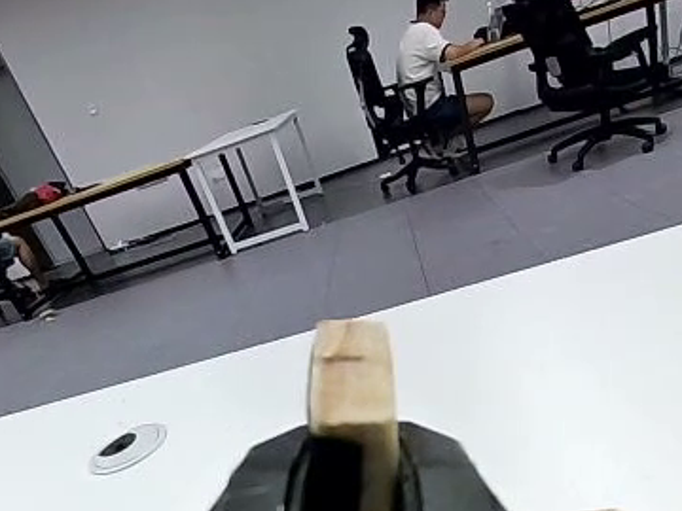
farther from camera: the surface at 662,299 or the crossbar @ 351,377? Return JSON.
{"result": "surface at 662,299"}
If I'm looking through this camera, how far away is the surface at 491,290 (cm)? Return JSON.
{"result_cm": 46.7}
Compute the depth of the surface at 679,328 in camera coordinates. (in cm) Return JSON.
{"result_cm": 34.0}
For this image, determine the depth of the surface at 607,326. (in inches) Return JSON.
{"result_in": 14.4}
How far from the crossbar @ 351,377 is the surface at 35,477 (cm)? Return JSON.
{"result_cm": 45.7}
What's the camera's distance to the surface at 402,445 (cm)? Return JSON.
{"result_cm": 8.0}
